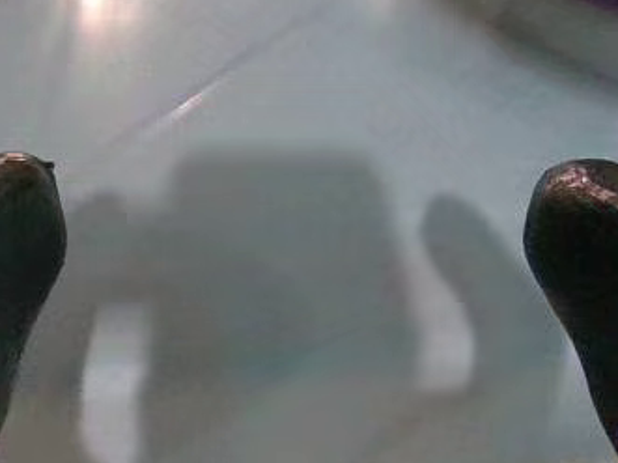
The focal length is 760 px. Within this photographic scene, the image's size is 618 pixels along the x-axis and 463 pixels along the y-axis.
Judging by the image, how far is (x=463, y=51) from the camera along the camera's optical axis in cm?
26.1

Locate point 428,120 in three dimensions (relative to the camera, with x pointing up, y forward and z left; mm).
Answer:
(34, 227, -35)

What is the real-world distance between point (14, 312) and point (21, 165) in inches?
0.71

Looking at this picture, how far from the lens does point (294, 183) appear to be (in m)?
0.199

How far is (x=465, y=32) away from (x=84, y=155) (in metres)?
0.145

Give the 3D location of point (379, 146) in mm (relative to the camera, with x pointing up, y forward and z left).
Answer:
(24, 215, -20)

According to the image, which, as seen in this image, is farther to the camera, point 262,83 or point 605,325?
point 262,83

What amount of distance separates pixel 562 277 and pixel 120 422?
8.8cm

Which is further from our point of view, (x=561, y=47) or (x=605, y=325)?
(x=561, y=47)

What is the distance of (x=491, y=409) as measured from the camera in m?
0.157

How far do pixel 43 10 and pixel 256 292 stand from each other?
0.184 meters

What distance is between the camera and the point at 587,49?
0.233 metres

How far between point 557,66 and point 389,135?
2.86 inches

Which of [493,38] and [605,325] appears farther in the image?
[493,38]

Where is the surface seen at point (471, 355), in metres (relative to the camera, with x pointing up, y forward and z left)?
(-0.024, 0.154, -0.032)

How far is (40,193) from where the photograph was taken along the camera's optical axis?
0.307ft

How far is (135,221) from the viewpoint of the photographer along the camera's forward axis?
18.2 cm

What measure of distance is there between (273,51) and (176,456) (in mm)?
152

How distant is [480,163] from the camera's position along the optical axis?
0.210 m

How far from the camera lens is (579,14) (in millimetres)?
229

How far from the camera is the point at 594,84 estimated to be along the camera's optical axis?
24.1cm

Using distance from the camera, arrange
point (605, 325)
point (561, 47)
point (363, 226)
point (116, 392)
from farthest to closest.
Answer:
point (561, 47)
point (363, 226)
point (116, 392)
point (605, 325)

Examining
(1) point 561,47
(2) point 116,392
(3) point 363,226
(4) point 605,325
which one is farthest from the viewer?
(1) point 561,47
